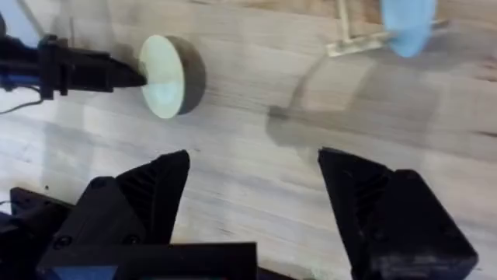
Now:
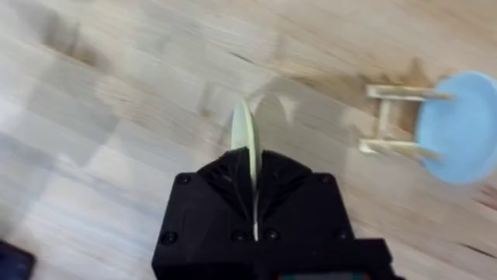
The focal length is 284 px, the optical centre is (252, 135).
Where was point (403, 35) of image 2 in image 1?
out of view
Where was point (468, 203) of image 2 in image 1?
[472, 84]
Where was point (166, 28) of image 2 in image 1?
out of view
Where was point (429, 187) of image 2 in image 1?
[418, 77]
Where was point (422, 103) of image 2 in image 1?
out of view
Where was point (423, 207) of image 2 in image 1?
[418, 101]
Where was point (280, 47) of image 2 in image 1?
out of view
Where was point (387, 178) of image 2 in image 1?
[369, 80]
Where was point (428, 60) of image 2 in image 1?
out of view
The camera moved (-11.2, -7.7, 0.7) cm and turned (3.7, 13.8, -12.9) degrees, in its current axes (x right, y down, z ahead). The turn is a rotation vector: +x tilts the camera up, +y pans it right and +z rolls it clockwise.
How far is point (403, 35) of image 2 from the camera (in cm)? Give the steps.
In image 1: out of view, so can't triangulate
Depth by eye ~ 34.3 cm
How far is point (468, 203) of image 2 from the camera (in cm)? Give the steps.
In image 1: (472, 84)
Lens distortion: small
Without the rotation = (472, 84) rotated by (-3.7, -13.8, 12.9) degrees = (381, 145)
Disparity in x = 381 - 468 = -87 px
Pixels from centre = 381 - 252 = 129 px
Depth = (focal length * move right - pixels from centre * move ahead) / disparity = (284 * (-11.2) - 129 * 0.7) / (-87) = (-3180.8 - 90.3) / (-87) = -3271.1 / (-87) = 37.6 cm
